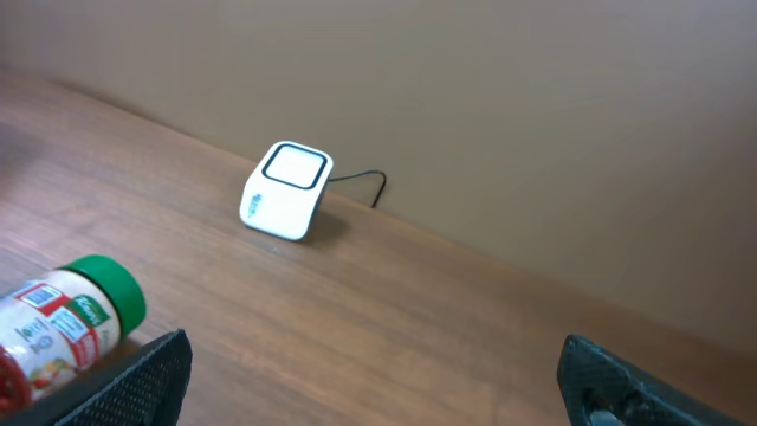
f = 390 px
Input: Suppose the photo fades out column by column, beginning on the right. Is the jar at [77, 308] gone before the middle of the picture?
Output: no
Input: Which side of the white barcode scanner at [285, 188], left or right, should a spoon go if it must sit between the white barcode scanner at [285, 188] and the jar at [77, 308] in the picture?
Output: left
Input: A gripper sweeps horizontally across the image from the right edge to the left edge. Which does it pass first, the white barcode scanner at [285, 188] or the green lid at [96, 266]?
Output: the white barcode scanner
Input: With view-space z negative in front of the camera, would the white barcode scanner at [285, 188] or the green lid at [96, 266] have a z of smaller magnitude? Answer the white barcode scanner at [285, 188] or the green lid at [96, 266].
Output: the green lid
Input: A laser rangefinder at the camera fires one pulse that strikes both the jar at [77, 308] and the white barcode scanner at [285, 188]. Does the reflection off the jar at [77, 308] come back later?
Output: no
